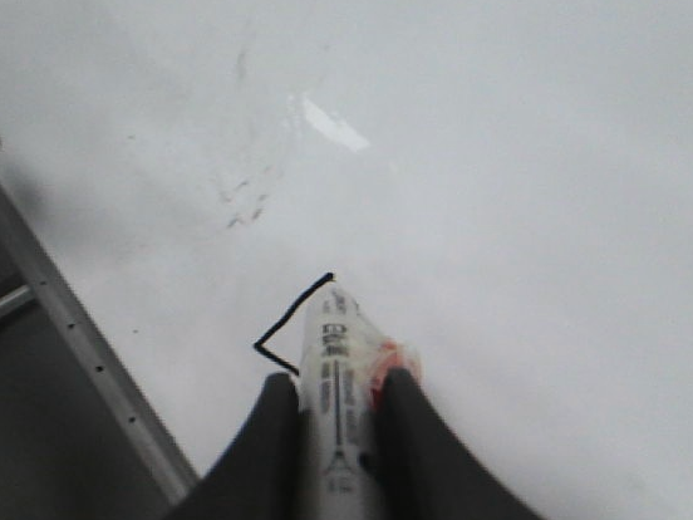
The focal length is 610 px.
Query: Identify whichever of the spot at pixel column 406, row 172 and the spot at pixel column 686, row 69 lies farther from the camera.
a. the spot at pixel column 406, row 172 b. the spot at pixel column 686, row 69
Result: a
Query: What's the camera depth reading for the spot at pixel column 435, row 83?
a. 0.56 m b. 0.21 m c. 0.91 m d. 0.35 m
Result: b
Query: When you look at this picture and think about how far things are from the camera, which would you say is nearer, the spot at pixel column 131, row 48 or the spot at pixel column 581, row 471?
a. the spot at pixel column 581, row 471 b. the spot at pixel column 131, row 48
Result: a
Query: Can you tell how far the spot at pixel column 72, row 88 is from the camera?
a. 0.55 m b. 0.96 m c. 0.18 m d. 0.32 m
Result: d
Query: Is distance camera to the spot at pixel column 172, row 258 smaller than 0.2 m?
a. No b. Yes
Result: a
